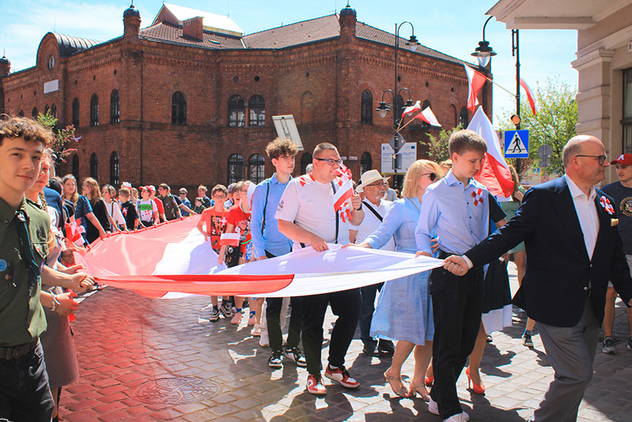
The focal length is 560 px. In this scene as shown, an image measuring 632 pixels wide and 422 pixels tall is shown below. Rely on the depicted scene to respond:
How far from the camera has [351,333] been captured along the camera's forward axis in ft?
18.5

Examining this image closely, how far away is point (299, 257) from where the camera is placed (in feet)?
16.9

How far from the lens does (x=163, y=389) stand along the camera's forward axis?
5.63m

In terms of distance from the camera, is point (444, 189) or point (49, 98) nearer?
point (444, 189)

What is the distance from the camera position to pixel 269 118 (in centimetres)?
4190

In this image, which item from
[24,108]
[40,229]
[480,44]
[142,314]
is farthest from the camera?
[24,108]

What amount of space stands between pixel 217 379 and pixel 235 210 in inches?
138

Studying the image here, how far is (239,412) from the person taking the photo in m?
5.03

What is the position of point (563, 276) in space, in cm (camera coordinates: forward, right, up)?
(398, 171, -45)

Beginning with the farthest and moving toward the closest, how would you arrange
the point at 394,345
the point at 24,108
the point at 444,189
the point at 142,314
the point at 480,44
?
the point at 24,108 → the point at 480,44 → the point at 142,314 → the point at 394,345 → the point at 444,189

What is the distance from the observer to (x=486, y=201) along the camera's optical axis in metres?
4.99

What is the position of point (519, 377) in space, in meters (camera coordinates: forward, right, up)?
(6.08, 2.15, -1.76)

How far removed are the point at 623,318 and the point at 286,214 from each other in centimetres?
631

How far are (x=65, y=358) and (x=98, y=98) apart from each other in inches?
1618

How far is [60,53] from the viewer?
4387 centimetres

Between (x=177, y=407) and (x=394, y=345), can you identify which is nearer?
(x=177, y=407)

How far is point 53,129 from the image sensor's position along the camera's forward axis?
133ft

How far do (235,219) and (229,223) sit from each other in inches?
4.3

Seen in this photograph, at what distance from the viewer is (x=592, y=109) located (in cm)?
1283

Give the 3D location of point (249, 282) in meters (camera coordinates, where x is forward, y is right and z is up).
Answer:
(4.48, -0.53, -0.57)

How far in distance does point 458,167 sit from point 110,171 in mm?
39127

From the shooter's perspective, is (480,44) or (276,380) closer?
(276,380)

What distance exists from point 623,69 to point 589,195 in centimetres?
973
